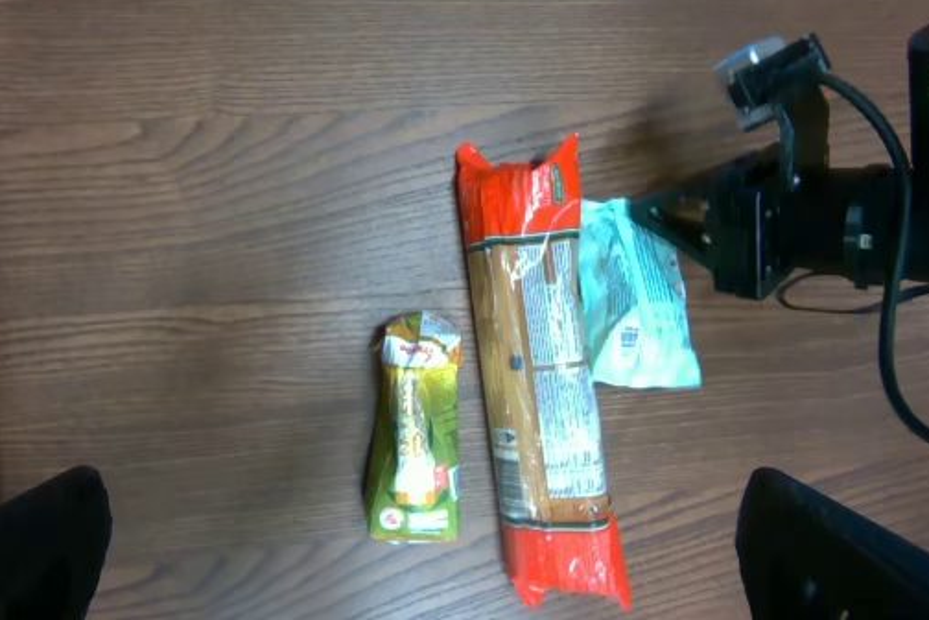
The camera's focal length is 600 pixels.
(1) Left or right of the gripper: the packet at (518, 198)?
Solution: right
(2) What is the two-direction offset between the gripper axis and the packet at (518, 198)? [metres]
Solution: 0.065m right / 0.041m down
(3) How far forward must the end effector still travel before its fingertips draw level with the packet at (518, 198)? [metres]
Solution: 0.288m
